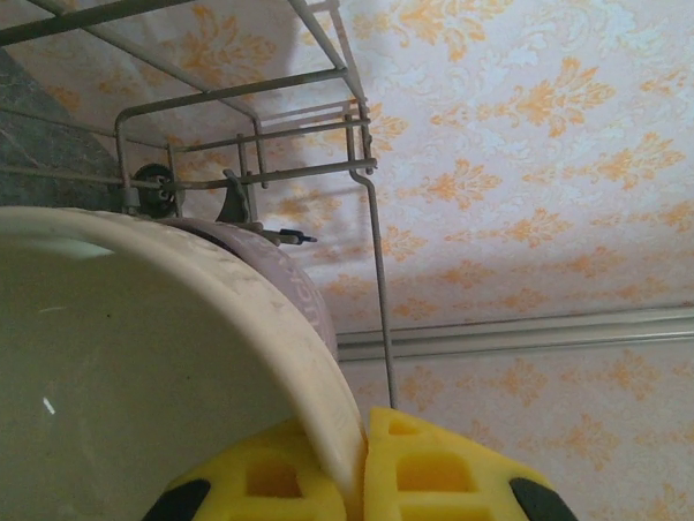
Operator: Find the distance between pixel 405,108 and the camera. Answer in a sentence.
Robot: Pixel 405,108 sits 28.0 cm from the camera.
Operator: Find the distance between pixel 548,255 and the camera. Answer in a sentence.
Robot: Pixel 548,255 sits 42.7 cm from the camera.
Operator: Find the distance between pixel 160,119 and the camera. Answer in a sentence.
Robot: Pixel 160,119 sits 28.1 cm from the camera.
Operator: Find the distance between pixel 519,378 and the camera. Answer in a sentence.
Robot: Pixel 519,378 sits 54.4 cm from the camera.
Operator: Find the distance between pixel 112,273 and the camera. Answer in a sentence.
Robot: Pixel 112,273 sits 10.6 cm from the camera.
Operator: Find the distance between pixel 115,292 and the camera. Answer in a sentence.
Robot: Pixel 115,292 sits 11.1 cm from the camera.
